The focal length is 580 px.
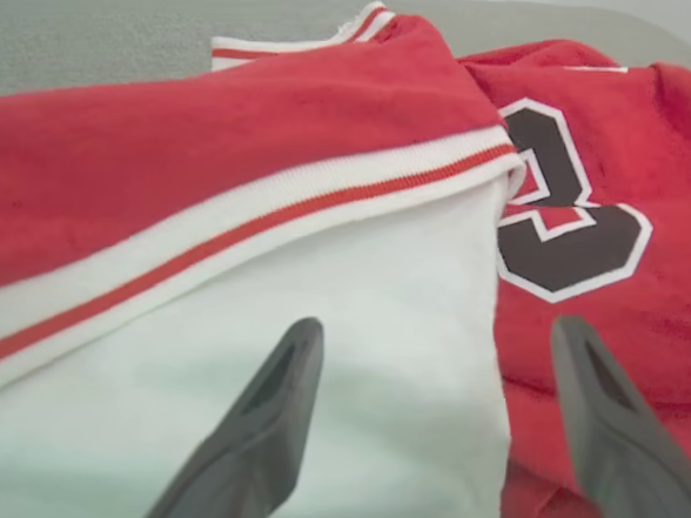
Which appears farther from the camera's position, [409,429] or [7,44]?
[7,44]

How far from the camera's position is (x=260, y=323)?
141 mm

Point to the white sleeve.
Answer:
(207, 342)

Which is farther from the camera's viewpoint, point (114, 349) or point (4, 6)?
point (4, 6)

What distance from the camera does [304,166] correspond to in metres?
0.147

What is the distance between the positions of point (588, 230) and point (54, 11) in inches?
10.80

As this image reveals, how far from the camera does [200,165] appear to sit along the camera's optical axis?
147 millimetres

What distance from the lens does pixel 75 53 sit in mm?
267

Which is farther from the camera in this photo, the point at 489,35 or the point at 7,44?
the point at 489,35

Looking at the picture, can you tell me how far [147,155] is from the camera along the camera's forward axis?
0.147 metres

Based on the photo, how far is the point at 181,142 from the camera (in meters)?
0.148

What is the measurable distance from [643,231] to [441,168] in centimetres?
6.1

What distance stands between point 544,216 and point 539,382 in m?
0.049

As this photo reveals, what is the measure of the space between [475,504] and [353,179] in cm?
8.9

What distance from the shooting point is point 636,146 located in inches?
6.76

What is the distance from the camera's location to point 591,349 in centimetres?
8.9

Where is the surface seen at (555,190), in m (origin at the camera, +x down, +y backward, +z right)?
(-0.021, -0.169, 0.064)

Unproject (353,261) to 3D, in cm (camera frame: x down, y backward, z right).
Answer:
(0.1, -14.5, 0.2)
